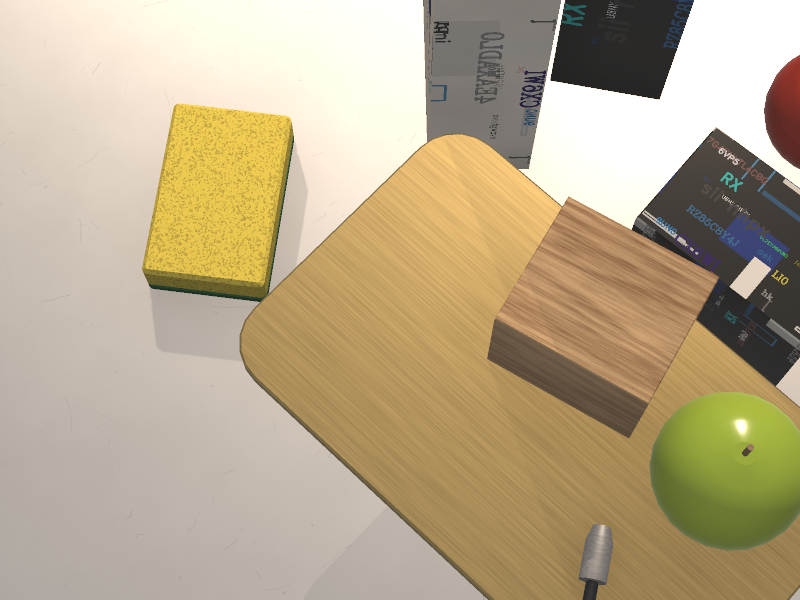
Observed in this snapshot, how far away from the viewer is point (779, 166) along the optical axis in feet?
2.65

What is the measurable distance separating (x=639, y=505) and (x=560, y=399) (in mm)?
58

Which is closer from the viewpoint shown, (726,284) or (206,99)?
(726,284)

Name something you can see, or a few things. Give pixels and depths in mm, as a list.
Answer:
- block (598, 316): 636 mm

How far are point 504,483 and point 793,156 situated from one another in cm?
24.0

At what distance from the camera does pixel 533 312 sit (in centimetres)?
63.7

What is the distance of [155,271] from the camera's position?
762 millimetres

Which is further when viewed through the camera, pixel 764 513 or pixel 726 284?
pixel 726 284

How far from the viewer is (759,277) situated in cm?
69.5

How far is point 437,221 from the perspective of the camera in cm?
71.2

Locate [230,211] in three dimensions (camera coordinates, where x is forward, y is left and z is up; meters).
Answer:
(0.772, 0.085, 0.044)

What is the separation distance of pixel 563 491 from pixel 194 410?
7.83 inches

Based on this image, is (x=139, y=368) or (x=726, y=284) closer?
(x=726, y=284)

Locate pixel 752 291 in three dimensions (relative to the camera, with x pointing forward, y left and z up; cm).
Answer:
(69.3, -15.9, 0.4)

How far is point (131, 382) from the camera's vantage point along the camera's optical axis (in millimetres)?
768

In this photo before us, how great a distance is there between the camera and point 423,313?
0.70 m

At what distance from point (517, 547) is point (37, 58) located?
38.0 cm

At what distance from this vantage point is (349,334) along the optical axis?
0.69 m
